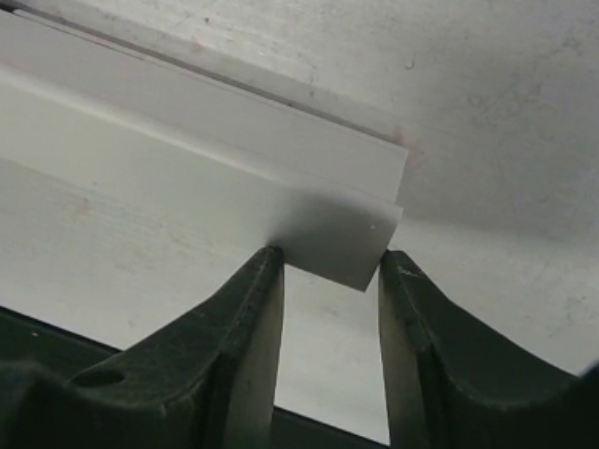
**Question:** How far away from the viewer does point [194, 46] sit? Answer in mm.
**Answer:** 148

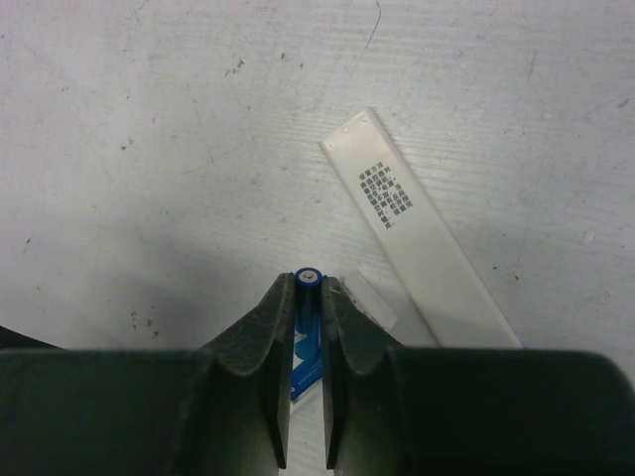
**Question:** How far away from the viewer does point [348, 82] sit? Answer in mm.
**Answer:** 179

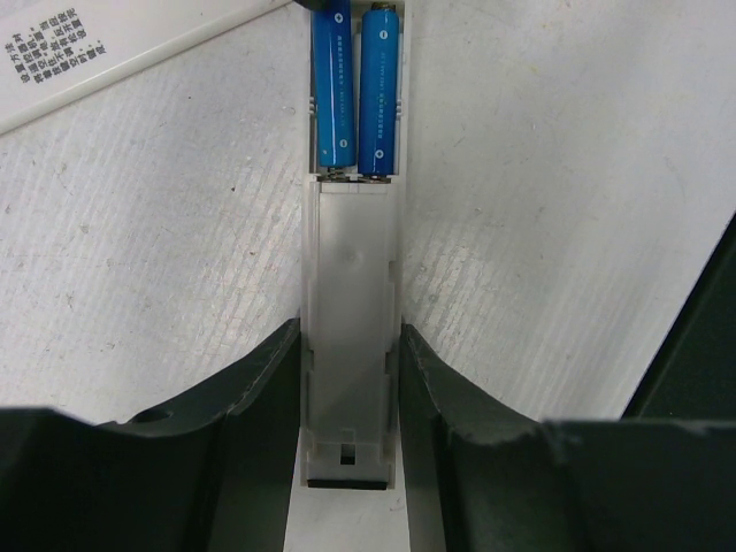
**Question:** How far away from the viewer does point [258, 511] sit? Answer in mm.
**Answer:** 88

